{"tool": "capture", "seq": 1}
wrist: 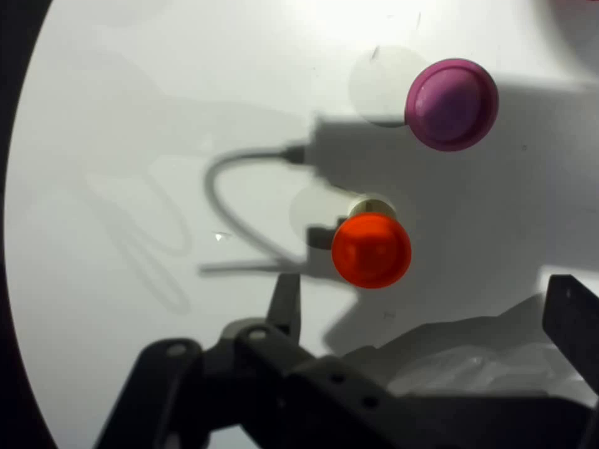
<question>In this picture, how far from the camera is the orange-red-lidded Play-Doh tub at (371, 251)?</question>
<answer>0.297 m</answer>
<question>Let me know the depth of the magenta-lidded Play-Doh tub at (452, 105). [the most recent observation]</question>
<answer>0.251 m</answer>
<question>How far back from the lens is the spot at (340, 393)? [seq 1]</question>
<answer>0.086 m</answer>
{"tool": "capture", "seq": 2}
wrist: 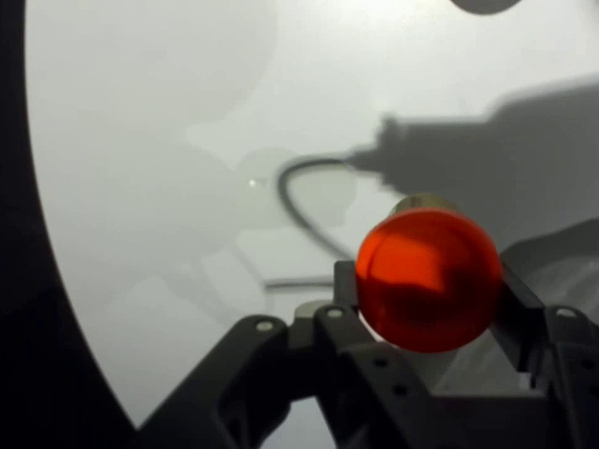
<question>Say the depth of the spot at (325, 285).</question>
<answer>0.337 m</answer>
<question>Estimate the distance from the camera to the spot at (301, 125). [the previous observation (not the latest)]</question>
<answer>0.324 m</answer>
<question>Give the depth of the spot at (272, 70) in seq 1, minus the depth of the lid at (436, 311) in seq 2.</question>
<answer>0.163 m</answer>
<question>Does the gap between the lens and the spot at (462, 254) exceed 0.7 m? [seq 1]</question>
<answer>no</answer>
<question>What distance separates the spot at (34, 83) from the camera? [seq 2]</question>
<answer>0.336 m</answer>
